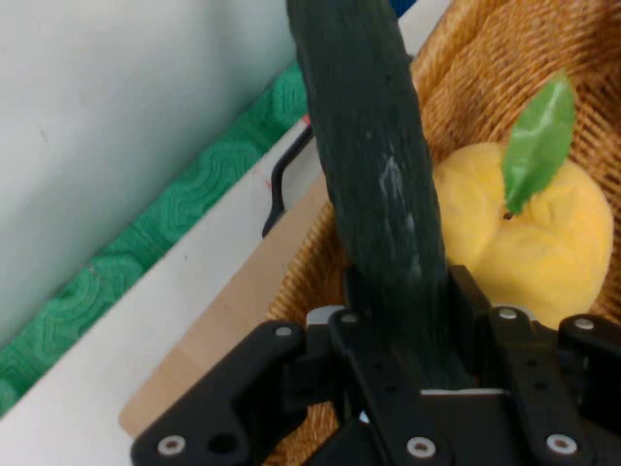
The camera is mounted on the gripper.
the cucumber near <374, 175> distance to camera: 16.7 centimeters
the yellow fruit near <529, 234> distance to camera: 21.2 centimeters
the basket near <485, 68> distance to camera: 27.5 centimeters
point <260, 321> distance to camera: 28.9 centimeters
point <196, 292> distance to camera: 31.3 centimeters
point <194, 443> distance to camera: 10.3 centimeters
